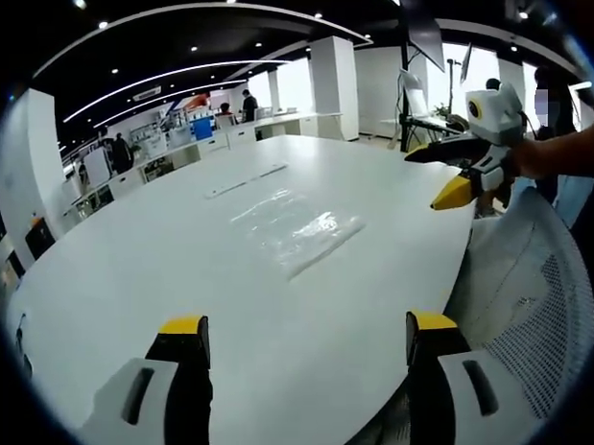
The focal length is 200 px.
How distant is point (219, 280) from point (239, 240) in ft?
0.322

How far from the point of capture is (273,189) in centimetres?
54.2

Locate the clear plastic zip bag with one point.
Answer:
(296, 228)

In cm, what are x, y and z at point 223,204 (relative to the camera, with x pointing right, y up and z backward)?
(-19.0, 4.6, -50.0)

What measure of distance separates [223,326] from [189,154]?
9.381ft

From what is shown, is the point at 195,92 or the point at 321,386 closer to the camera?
the point at 321,386

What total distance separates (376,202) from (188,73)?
694.1 centimetres

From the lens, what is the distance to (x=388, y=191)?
47.0 centimetres

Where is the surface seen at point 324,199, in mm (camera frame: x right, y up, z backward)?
(63, 51, -458)

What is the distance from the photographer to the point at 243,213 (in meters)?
0.447

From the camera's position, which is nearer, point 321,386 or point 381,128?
point 321,386

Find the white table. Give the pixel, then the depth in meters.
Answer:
(137, 251), 0.362 meters

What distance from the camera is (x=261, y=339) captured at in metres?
0.200

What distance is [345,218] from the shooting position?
1.268ft

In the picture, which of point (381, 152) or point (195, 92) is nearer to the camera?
point (381, 152)

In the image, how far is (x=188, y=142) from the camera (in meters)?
2.172

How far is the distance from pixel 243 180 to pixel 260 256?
1.256 feet

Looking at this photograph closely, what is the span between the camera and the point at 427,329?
7.4 centimetres

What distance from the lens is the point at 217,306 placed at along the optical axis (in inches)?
9.52
